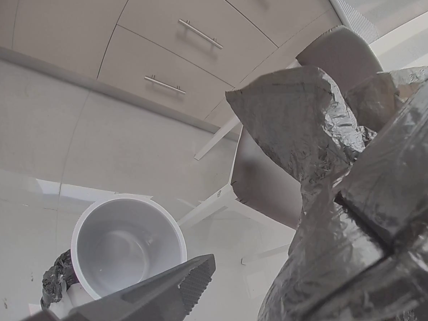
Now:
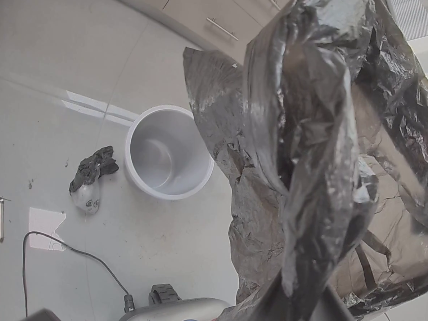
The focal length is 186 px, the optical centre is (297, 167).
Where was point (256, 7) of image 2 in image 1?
[195, 51]
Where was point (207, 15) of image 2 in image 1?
[146, 73]
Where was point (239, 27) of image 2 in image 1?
[183, 78]
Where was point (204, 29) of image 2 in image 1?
[146, 89]
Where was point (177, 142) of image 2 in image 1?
[141, 229]
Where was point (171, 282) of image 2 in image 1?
out of view
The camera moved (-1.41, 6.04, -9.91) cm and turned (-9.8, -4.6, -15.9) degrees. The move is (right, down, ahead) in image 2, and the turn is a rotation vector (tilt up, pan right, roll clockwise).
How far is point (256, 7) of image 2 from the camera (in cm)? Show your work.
Same point in image 1: (195, 51)
Lens distortion: too large to triangulate
Estimated depth: about 51.8 cm
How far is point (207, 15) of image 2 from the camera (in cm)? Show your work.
Same point in image 1: (146, 73)
Lens distortion: too large to triangulate
Estimated depth: about 52.7 cm
